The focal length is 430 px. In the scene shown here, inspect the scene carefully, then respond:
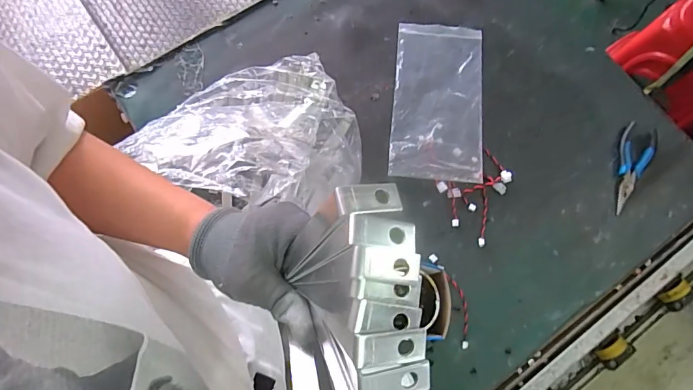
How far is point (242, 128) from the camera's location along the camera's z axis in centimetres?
54.8

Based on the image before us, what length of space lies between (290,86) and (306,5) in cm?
19.8

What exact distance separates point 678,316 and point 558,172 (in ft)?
1.039

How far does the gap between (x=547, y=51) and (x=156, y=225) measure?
2.415ft

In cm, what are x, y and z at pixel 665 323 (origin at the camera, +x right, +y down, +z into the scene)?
(53.3, 21.5, 71.1)

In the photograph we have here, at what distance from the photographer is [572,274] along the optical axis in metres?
0.662

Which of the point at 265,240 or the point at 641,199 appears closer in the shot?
the point at 265,240

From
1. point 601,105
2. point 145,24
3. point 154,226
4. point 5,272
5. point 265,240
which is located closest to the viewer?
point 5,272

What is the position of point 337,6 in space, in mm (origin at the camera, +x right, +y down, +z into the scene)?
(-18, -351, 793)

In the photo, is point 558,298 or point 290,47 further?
point 290,47

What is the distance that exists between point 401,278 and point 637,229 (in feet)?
2.152

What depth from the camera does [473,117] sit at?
729 millimetres

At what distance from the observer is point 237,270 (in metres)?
0.289

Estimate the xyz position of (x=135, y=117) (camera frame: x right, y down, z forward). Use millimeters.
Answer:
(-366, -135, 741)

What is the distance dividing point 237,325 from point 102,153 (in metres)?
0.204

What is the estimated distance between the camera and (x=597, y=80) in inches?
29.75

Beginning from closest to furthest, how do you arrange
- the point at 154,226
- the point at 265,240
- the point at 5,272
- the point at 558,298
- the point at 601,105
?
the point at 5,272
the point at 265,240
the point at 154,226
the point at 558,298
the point at 601,105

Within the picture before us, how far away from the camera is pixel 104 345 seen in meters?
0.209

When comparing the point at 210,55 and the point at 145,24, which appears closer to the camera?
the point at 210,55

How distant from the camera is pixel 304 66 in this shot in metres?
0.721

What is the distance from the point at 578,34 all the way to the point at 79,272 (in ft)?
2.817

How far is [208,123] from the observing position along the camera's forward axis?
55.9 centimetres

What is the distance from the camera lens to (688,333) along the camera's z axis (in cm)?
70.7
